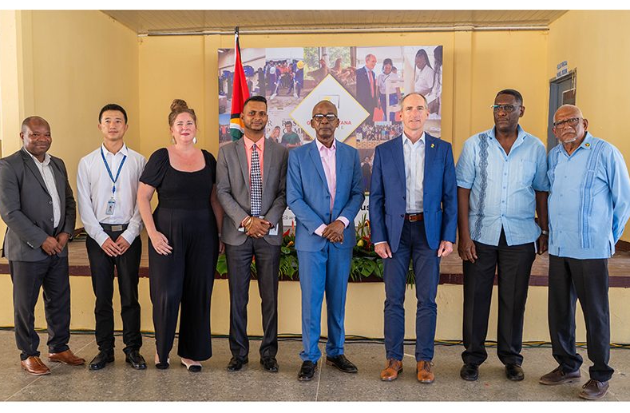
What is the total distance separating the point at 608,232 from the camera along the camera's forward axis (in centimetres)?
352

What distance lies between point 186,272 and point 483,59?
619 cm

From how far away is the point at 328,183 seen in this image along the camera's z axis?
12.7 ft

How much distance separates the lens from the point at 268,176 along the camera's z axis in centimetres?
393

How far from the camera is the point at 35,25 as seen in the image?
19.8 feet

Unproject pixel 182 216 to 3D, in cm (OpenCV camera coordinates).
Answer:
(-85, 7, 384)

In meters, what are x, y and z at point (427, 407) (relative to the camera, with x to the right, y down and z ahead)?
(0.64, 1.14, 3.39)

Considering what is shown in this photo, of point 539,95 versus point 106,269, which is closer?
point 106,269

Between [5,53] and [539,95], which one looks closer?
[5,53]

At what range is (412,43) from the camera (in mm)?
8593

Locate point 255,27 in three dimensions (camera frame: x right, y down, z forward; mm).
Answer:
(-856, -2590, 8643)

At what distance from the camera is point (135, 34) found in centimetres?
883

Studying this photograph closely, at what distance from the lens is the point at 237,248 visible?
3.91m

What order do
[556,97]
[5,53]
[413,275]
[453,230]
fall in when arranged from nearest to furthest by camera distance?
1. [453,230]
2. [413,275]
3. [5,53]
4. [556,97]

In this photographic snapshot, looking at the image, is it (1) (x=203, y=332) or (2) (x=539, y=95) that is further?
(2) (x=539, y=95)

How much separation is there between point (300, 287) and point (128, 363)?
128 cm

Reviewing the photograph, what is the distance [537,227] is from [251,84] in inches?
216

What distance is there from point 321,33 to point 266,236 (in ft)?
17.9

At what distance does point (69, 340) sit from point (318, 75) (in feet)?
16.6

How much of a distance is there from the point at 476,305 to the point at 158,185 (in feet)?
7.19

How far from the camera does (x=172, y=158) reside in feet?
12.6

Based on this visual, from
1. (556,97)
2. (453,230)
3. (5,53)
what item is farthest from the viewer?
(556,97)

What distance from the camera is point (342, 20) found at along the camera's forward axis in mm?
8255
